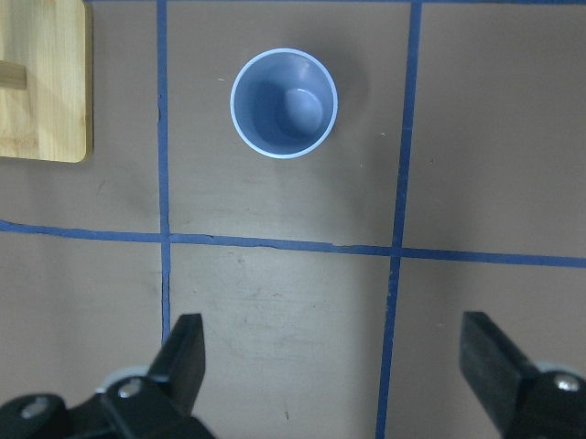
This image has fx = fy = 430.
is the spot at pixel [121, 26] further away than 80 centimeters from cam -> No.
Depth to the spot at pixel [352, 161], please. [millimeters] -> 415
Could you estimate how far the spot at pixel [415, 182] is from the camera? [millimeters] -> 412
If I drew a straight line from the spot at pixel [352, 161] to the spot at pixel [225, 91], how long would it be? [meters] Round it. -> 0.14
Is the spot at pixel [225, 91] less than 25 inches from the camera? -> Yes.
